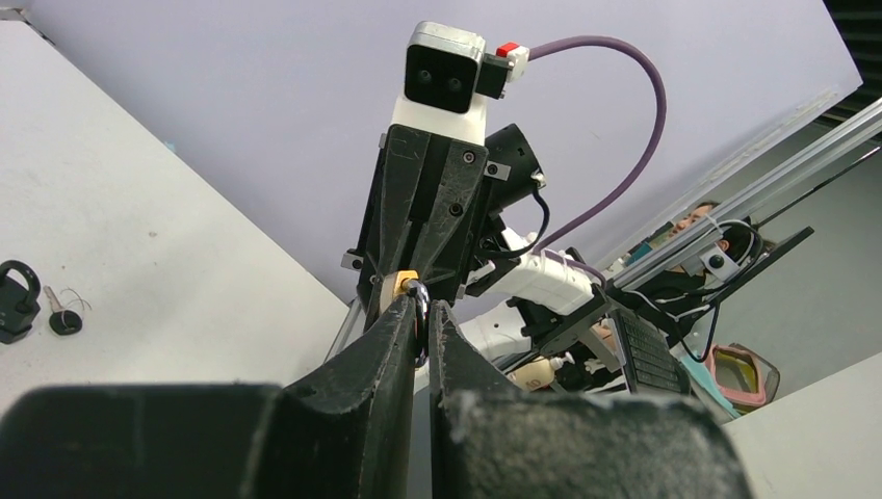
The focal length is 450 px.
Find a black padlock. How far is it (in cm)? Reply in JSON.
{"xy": [20, 307], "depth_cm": 41.5}
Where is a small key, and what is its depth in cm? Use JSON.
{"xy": [66, 321], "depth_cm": 47.8}
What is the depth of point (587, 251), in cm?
89.4
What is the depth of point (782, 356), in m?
2.400
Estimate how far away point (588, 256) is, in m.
0.899
